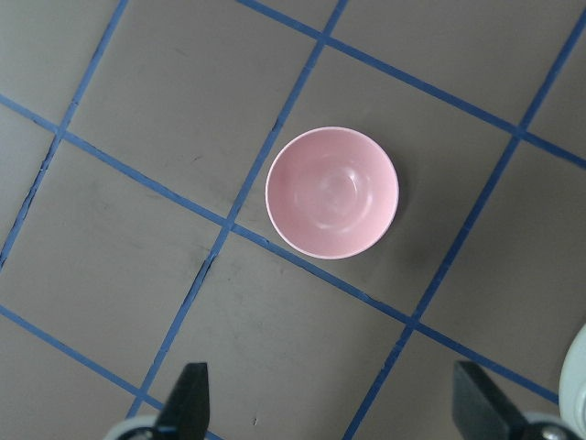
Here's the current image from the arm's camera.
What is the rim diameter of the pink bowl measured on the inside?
roughly 126 mm
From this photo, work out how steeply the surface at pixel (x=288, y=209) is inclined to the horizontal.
roughly 63°
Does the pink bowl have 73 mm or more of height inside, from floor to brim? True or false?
false
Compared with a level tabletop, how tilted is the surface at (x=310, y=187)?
roughly 4°
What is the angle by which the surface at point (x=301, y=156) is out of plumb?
roughly 26°
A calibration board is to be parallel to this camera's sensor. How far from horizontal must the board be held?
roughly 8°
